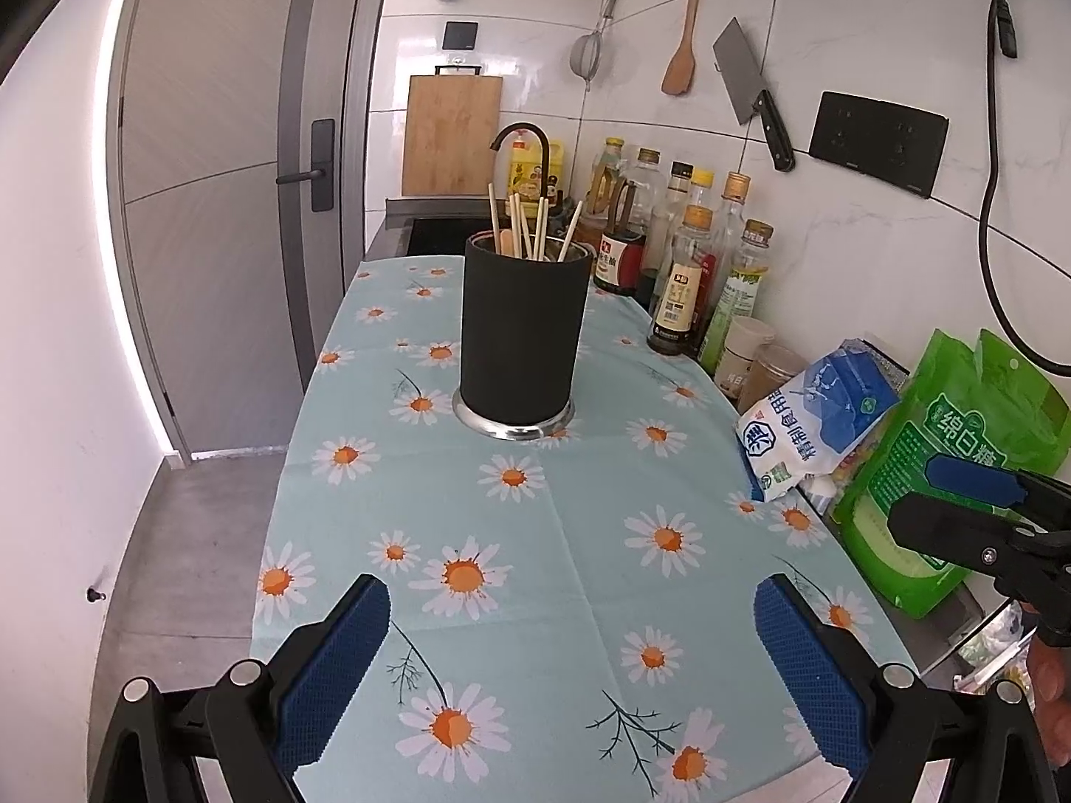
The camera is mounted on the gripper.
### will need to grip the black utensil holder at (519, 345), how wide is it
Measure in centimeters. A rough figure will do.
approximately 10 cm

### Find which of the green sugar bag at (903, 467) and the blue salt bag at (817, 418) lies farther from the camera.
the blue salt bag

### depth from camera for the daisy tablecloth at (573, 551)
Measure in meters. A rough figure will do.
approximately 0.33 m

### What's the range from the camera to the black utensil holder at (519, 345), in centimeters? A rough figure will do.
approximately 36 cm

